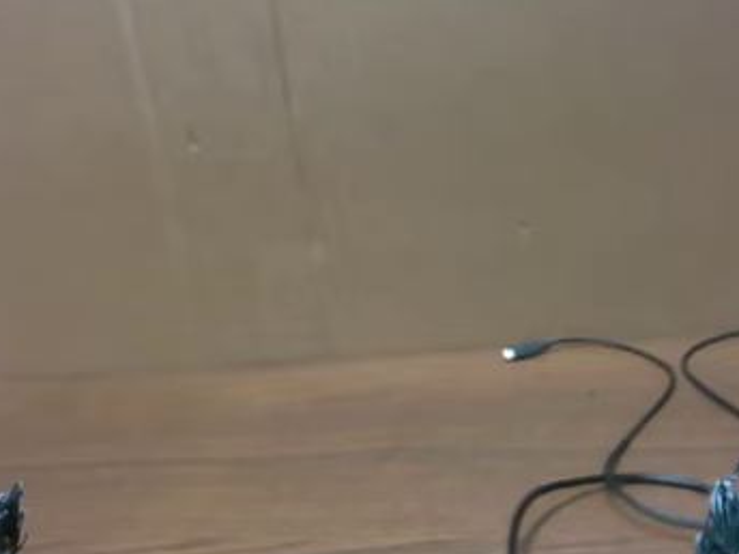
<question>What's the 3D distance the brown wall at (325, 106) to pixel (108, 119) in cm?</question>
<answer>21 cm.</answer>
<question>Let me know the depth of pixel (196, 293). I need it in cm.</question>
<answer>69 cm.</answer>
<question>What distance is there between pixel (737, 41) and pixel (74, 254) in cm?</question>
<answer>63 cm.</answer>
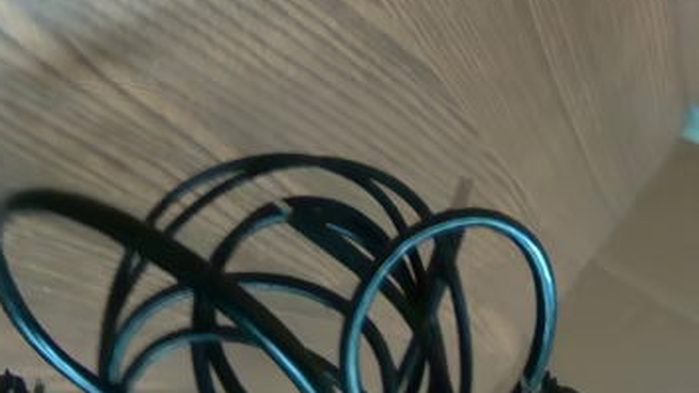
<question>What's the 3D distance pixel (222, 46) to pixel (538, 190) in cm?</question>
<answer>46 cm.</answer>
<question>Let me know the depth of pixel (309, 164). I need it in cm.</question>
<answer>42 cm.</answer>
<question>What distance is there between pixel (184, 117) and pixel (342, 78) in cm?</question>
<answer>11 cm.</answer>
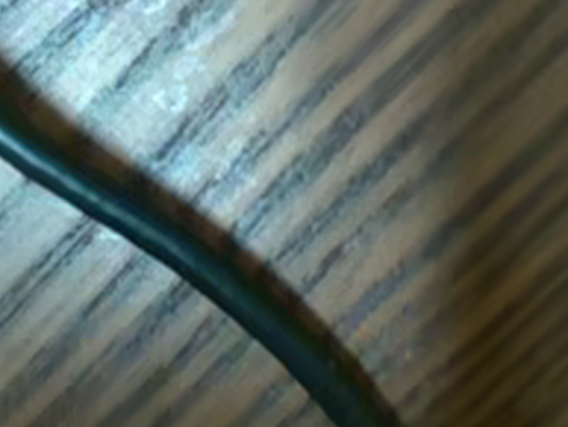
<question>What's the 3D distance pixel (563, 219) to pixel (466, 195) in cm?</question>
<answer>1 cm.</answer>
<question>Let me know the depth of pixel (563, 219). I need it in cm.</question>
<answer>9 cm.</answer>
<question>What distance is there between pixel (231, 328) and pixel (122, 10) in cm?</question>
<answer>3 cm.</answer>
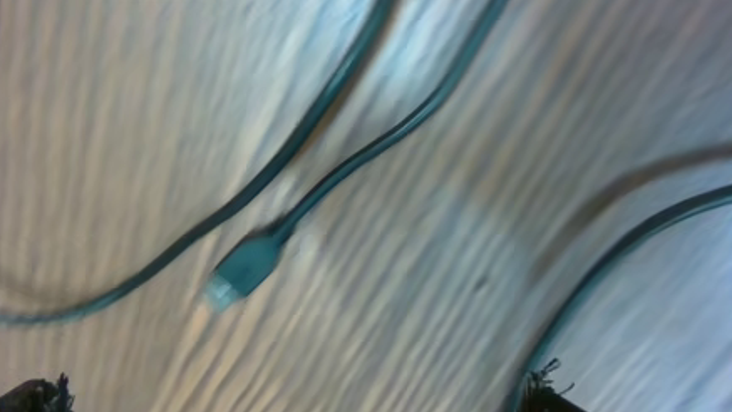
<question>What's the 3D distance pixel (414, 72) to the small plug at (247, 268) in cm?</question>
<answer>9 cm.</answer>
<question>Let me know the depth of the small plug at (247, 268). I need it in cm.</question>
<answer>20 cm.</answer>
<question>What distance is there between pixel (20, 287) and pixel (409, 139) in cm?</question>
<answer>19 cm.</answer>
